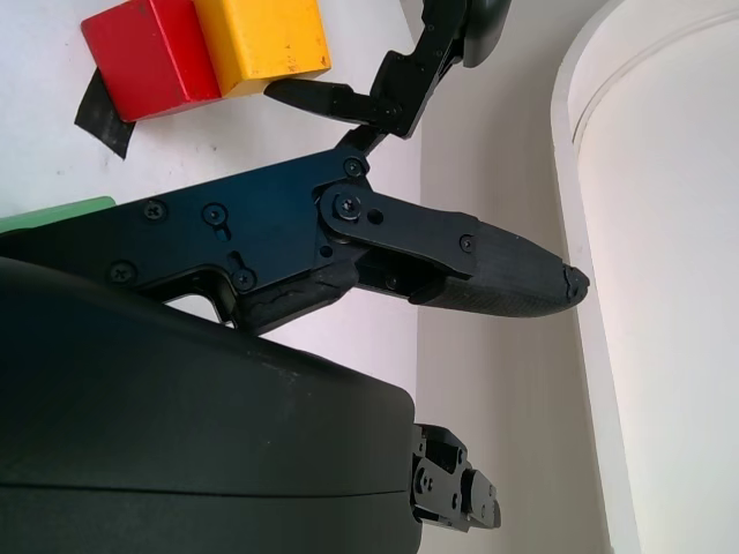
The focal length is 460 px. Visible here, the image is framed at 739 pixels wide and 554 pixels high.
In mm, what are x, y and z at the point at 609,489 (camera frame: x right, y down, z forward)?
(249, 229, 487)

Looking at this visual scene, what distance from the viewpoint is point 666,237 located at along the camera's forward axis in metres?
0.740

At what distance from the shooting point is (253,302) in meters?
0.081

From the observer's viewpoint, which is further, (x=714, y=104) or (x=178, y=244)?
(x=714, y=104)

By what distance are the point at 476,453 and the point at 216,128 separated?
539mm

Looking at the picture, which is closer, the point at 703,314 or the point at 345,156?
the point at 345,156

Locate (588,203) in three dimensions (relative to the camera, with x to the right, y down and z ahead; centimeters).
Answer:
(37.6, -13.4, 81.3)

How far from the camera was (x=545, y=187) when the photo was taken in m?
0.798

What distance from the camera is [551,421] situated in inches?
24.50

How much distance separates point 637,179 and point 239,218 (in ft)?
2.913

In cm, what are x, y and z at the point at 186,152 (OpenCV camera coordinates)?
(-12.2, -8.0, 28.7)

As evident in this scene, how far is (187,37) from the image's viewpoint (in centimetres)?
22.2

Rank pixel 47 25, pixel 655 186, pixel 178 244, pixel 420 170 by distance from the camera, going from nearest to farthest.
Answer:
pixel 178 244 < pixel 47 25 < pixel 655 186 < pixel 420 170

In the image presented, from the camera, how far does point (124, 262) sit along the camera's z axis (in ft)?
0.233

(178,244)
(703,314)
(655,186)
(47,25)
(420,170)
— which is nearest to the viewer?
(178,244)

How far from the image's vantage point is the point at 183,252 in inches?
2.94

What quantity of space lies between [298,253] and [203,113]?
0.267 m

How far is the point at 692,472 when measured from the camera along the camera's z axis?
589 millimetres

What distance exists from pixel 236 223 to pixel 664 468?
2.331 ft

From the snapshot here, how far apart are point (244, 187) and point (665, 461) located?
0.712 m

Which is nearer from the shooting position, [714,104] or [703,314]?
[703,314]

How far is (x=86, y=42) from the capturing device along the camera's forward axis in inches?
8.90

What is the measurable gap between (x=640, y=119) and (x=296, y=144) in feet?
2.429
